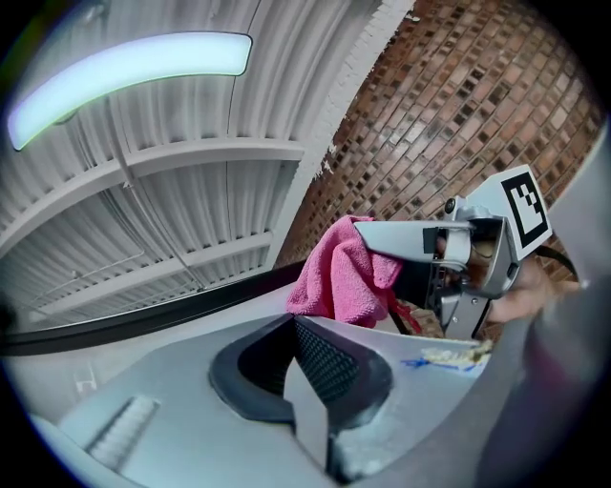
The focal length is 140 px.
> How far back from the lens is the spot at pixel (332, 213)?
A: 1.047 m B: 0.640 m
A
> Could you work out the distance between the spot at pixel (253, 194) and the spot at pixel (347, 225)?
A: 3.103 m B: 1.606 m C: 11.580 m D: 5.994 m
B
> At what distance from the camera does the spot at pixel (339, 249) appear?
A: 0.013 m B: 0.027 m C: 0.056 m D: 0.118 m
D
